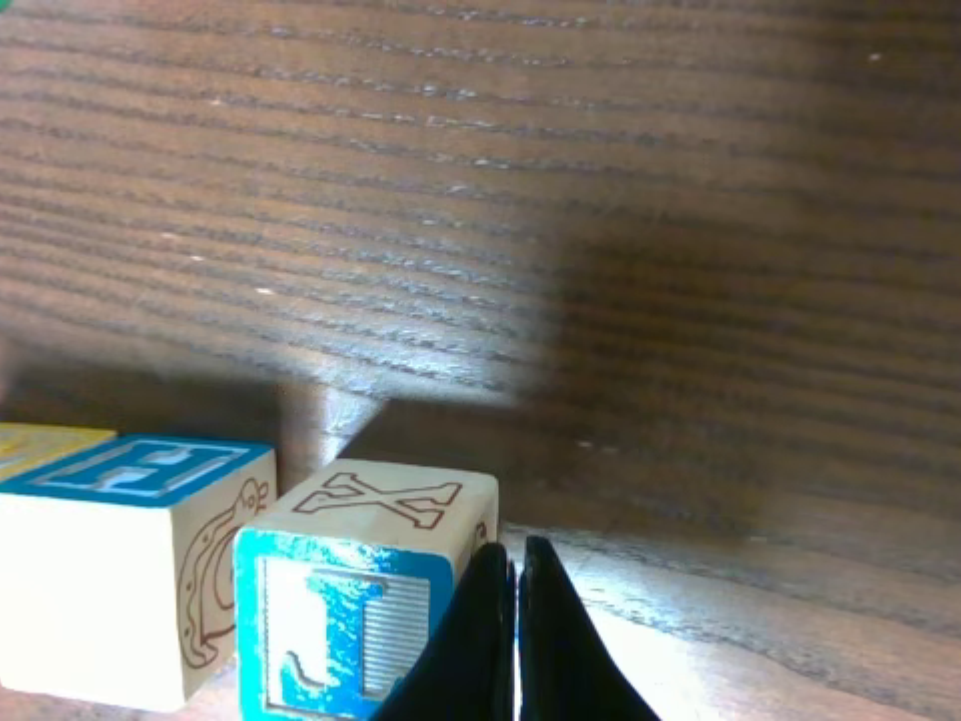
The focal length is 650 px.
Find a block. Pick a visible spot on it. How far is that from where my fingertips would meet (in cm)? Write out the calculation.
Where the fingertips would meet: pixel (502, 596), depth ≈ 9.5 cm
Block: pixel (353, 559), depth ≈ 8.3 cm
Ahead = object depth - fingertip depth = 8.3 - 9.5 = -1.2 cm
Right of the fingertips ≈ -1.9 cm
Down from the fingertips ≈ -0.9 cm
Straight-line distance = sqrt(ahead^2 + right^2 + down^2) = sqrt((-1.2)^2 + (-1.9)^2 + (-0.9)^2) = 2.4 cm
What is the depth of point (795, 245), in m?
0.095
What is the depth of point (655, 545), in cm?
10.5
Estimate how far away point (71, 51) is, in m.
0.110
